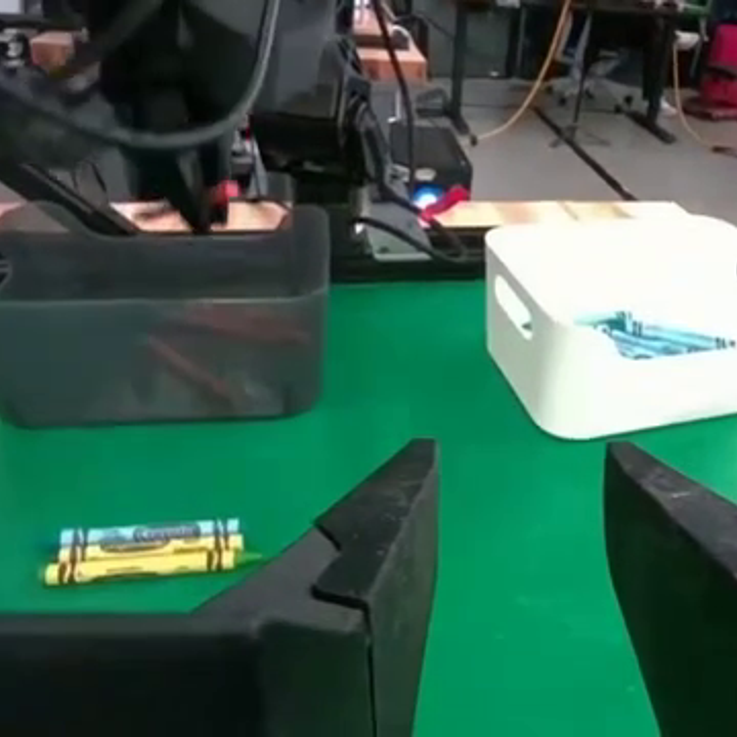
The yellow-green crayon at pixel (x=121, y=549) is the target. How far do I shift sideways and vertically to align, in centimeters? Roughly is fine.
About 17 centimetres left and 13 centimetres down.
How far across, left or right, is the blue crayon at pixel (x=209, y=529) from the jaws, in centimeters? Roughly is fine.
From here, 13 centimetres left.
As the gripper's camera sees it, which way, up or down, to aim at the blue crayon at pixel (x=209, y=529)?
I'd say down.
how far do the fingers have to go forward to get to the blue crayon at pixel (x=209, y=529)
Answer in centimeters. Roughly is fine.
16 centimetres more.
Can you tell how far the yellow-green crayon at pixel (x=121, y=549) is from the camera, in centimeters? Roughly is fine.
Its depth is about 29 centimetres.
